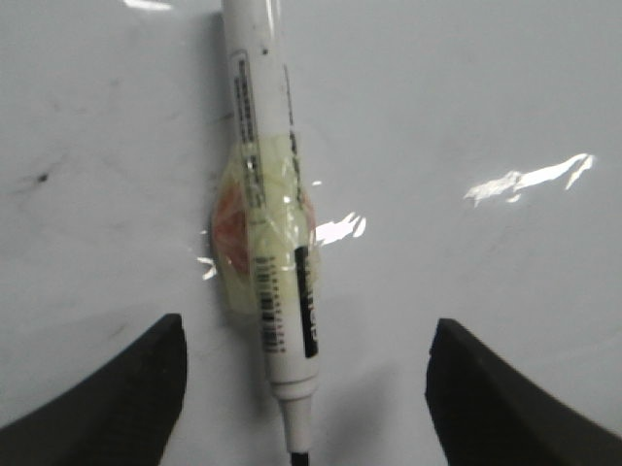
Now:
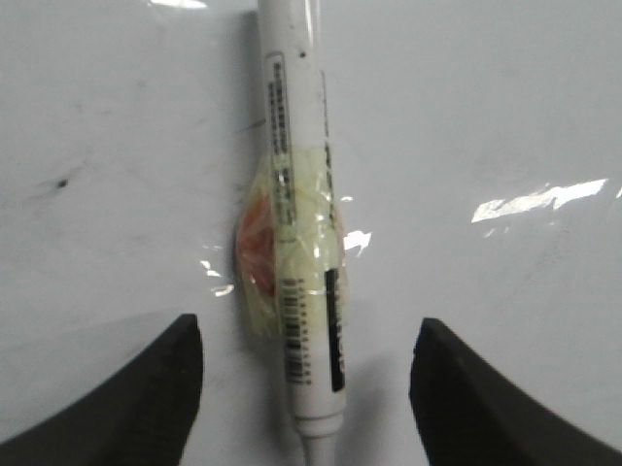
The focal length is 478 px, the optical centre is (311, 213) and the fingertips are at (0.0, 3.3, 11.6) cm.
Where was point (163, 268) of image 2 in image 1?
[143, 254]
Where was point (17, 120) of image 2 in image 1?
out of view
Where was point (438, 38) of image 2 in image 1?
[400, 29]
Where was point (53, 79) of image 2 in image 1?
[30, 80]
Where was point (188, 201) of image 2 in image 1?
[163, 190]
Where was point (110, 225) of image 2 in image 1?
[90, 215]
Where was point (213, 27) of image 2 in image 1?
[182, 28]
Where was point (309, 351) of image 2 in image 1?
[282, 322]
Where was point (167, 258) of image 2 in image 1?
[146, 244]
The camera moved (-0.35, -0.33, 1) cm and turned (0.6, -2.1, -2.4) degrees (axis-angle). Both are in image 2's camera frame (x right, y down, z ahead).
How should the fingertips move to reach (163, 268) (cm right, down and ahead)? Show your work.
Match in image 1: (143, 254)
Lens distortion: small
Without the rotation = (143, 254) rotated by (-0.6, 2.1, 2.4) degrees = (161, 252)
Parallax in y = 252 − 268 = -16 px
Pixels from centre = 252 − 213 = 39 px
Depth = (focal length × move down − pixels from centre × move ahead) ÷ parallax = (478 × (-0.33) − 39 × 1) ÷ (-16) = (-157.74 − 39) ÷ (-16) = -196.74 ÷ (-16) = 12.3 cm
Right of the camera = (x − centre x) × depth ÷ focal length = (163 − 311) × 12.3 ÷ 478 = -3.8 cm
Down from the camera = (y − centre y) × depth ÷ focal length = (268 − 213) × 12.3 ÷ 478 = 1.4 cm
Offset = (right, down, depth) − fingertips = (-3.8, 1.4, 12.3) − (0.0, 3.3, 11.6) = (-3.8, -1.9, 0.7) cm
Would the fingertips close on that exact spot? maybe
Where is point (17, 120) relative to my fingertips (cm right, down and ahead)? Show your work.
Match in image 1: out of view, so can't triangulate
Depth by eye ≈ 11.5 cm
Right of the camera = (x − centre x) × depth ÷ focal length = (17 − 311) × 11.5 ÷ 478 = -7.1 cm
Down from the camera = (y − centre y) × depth ÷ focal length = (120 − 213) × 11.5 ÷ 478 = -2.2 cm
Offset = (right, down, depth) − fingertips = (-7.1, -2.2, 11.5) − (0.0, 3.3, 11.6) = (-7.1, -5.5, -0.1) cm
Would the fingertips close on that exact spot? no
